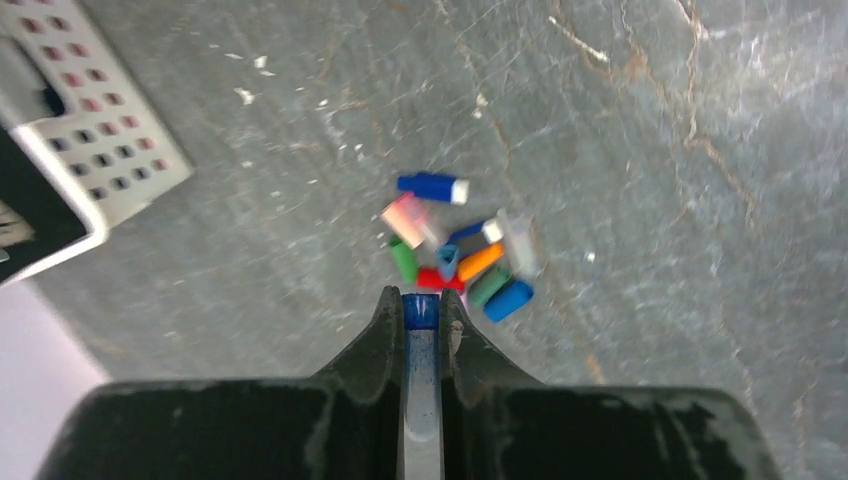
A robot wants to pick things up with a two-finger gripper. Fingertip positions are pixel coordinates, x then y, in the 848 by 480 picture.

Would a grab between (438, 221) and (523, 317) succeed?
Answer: Yes

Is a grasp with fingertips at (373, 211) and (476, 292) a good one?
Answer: No

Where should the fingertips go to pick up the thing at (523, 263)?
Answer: [[429, 231], [535, 309]]

